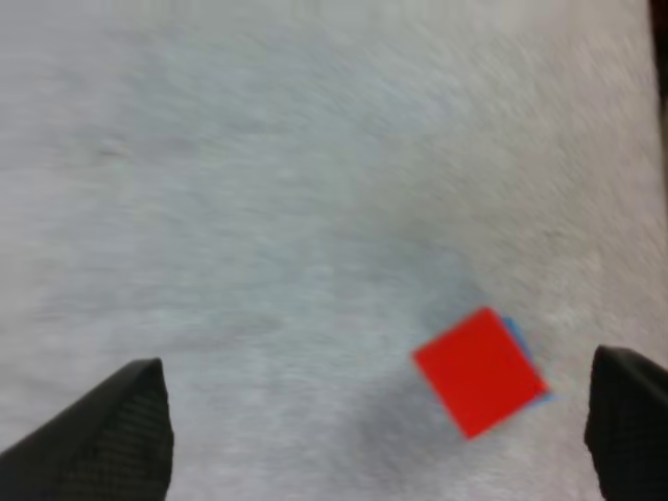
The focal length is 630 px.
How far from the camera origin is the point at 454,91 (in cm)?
31.8

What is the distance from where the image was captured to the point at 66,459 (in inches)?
2.86

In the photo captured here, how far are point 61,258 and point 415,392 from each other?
187 mm

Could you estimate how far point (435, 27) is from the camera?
12.57 inches

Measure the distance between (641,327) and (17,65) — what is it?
1.095 ft

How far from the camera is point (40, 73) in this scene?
322 millimetres

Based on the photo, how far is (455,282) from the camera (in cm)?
31.2

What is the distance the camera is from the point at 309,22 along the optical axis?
0.32m

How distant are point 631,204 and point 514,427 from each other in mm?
122

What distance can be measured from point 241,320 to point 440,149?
0.13 metres

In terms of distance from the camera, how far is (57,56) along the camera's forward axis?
0.32 m

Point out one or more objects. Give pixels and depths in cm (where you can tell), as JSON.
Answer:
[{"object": "blue cube", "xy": [521, 338]}, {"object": "red cube", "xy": [479, 370], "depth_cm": 24.3}]

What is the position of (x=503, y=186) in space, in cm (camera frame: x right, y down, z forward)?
(8.0, -3.7, 31.5)

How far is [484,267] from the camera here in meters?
0.31

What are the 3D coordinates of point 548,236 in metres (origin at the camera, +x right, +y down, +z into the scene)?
(0.101, -0.012, 0.312)
